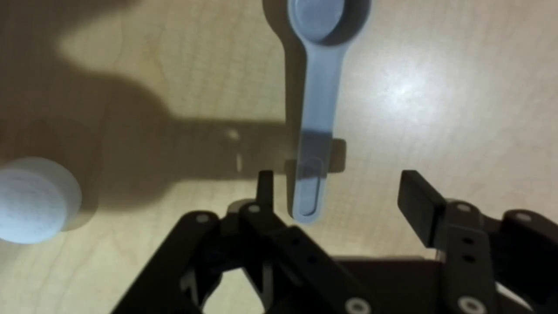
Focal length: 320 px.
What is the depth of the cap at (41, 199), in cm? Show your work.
Actual size ~ 4.5 cm
Edge pixels: (41, 157), (41, 242)
Size in pixels = 242 - 157 = 85 px
Depth = focal length * actual size / size in pixels = 320 * 4.5 / 85 = 16.9 cm
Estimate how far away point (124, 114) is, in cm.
17.2
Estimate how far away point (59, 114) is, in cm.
16.8
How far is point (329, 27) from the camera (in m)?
0.170
